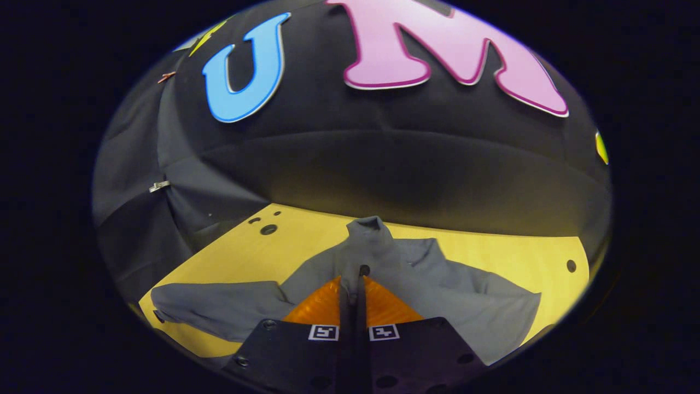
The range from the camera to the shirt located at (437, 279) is two hundred forty-two millimetres.
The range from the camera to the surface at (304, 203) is four hundred eighty-six millimetres.
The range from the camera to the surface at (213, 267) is two hundred ninety-nine millimetres.
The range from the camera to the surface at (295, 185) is four hundred thirty-two millimetres.
